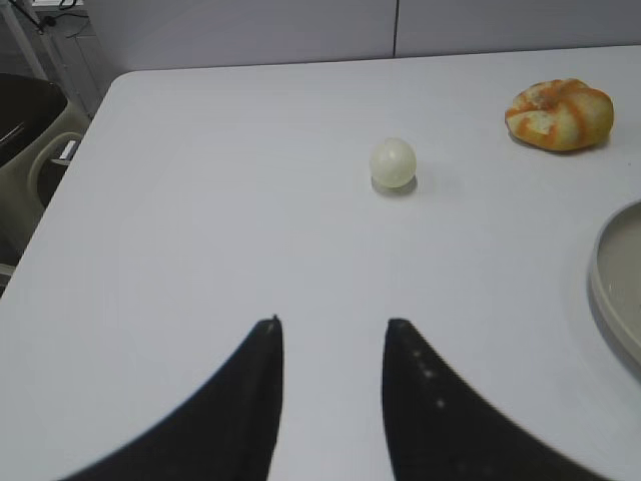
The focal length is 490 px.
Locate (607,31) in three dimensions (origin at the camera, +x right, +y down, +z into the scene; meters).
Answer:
(0.362, -0.243, 0.626)

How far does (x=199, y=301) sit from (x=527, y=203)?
304mm

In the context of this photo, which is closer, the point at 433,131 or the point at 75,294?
the point at 75,294

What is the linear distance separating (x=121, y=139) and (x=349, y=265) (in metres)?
0.32

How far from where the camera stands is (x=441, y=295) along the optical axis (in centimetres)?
39.0

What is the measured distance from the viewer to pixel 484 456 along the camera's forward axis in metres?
0.07

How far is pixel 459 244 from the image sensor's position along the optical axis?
0.42m

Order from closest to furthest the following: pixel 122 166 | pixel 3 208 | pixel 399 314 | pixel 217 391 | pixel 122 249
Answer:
pixel 217 391 → pixel 399 314 → pixel 122 249 → pixel 122 166 → pixel 3 208

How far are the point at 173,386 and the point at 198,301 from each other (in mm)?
72

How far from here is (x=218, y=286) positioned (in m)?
0.41

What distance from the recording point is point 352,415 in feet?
1.09

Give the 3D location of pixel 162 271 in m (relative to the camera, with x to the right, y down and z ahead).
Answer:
(-0.137, 0.041, 0.428)

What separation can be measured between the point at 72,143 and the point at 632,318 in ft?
2.78

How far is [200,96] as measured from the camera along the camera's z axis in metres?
0.62

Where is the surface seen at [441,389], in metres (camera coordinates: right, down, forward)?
(0.021, 0.029, 0.086)

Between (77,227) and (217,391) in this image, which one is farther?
(77,227)

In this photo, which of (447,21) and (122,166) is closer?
(122,166)

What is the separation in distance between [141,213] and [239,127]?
15.7 centimetres

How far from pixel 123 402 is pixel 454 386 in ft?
1.07

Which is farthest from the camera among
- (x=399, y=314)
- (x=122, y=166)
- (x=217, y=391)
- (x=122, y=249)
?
(x=122, y=166)

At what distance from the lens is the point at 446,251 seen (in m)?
0.42

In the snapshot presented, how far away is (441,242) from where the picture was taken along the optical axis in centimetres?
42.8

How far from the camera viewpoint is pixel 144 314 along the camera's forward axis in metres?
0.40
